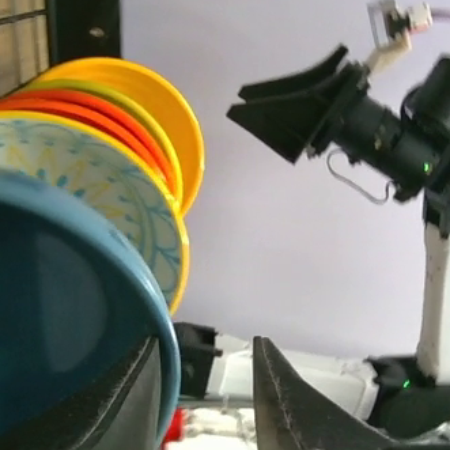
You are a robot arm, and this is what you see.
> If the image were rotated a full 360 degrees, which side would the plain blue bowl located at x=45, y=294 be on, right or left?
left
> Measuring sideways from the patterned bowl located at x=67, y=154, which edge of the frame, right or left, could a ruler reach only in the longest distance?
right
